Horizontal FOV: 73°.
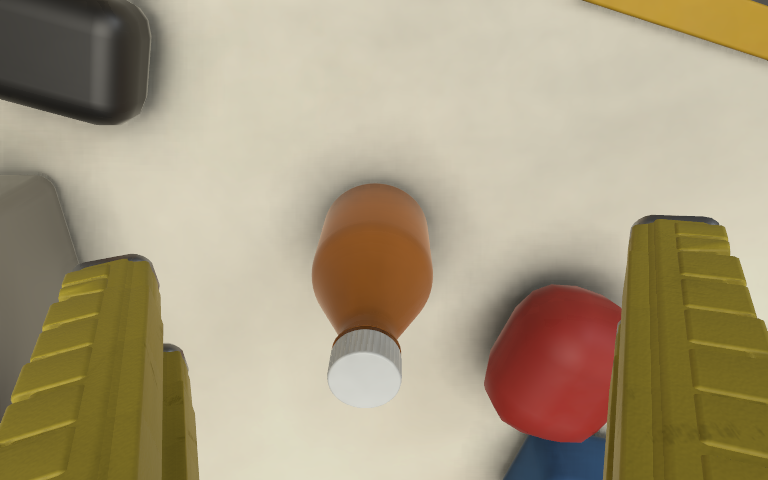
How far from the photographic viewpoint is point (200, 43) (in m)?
0.304

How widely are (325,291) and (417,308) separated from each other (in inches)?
1.95

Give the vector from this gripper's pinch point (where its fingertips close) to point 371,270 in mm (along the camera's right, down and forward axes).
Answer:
(-8, -2, 115)

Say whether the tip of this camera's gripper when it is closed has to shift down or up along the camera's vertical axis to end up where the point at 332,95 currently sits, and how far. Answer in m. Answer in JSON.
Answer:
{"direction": "up", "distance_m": 0.105}

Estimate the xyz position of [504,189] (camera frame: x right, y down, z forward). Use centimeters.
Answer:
(7.9, -3.3, 34.1)

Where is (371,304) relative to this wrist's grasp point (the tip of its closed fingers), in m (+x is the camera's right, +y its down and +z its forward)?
(-0.008, 0.013, 0.103)

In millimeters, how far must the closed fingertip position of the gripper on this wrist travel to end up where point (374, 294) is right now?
107

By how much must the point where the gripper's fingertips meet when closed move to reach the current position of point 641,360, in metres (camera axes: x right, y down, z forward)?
(0.041, 0.002, -0.060)

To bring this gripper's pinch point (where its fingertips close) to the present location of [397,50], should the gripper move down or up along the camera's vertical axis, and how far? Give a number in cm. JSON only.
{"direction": "up", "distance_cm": 12.8}

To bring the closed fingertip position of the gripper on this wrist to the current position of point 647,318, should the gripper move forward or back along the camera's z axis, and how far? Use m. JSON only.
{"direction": "back", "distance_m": 0.051}

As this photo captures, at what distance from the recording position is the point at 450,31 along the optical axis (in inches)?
11.74

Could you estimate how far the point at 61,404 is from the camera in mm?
87

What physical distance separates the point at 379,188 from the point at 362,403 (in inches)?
5.68

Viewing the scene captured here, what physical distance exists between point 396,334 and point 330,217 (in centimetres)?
9.7

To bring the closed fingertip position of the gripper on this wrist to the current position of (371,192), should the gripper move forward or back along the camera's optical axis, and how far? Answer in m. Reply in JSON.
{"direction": "forward", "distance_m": 0.176}

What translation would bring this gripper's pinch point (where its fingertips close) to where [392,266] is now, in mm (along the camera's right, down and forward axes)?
(2, -4, 120)

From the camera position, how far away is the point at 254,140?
12.98 inches

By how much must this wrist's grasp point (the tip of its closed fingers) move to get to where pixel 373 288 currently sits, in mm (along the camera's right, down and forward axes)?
(-7, 6, 108)

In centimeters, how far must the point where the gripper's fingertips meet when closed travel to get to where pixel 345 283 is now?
11.6

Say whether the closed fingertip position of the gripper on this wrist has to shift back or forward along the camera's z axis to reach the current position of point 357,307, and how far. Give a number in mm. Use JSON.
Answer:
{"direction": "forward", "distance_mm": 102}
